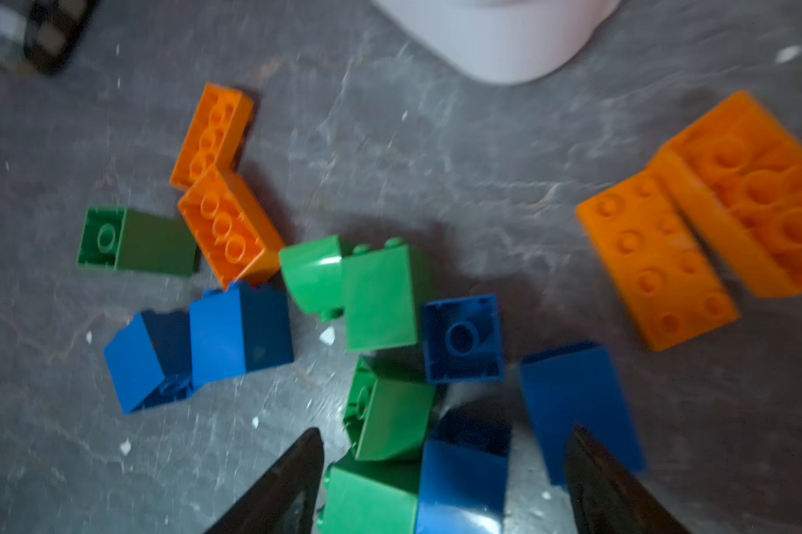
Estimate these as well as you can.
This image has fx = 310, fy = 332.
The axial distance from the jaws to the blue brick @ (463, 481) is 0.007m.
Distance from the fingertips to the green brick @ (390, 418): 0.042m.
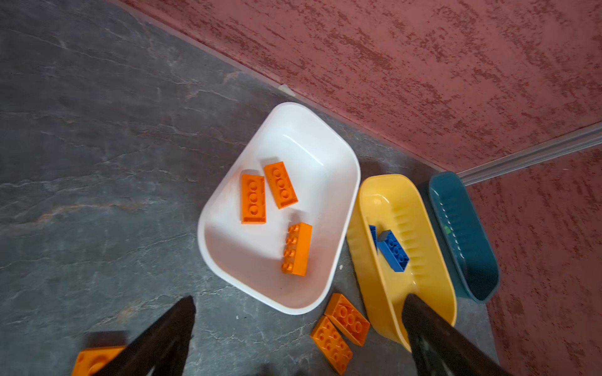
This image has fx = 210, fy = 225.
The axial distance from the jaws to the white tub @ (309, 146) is 0.292m.
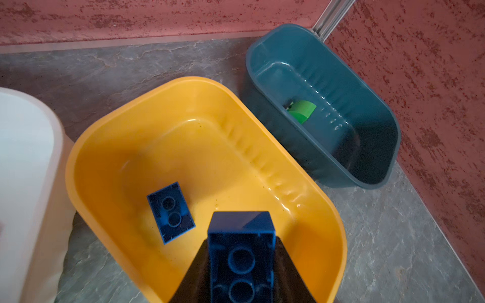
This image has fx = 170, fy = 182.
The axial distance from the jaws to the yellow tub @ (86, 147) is 0.063m.
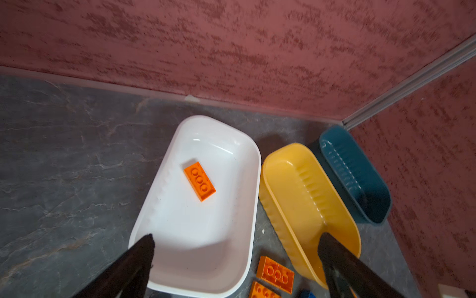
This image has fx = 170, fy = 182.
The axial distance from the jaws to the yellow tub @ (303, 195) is 0.255m.
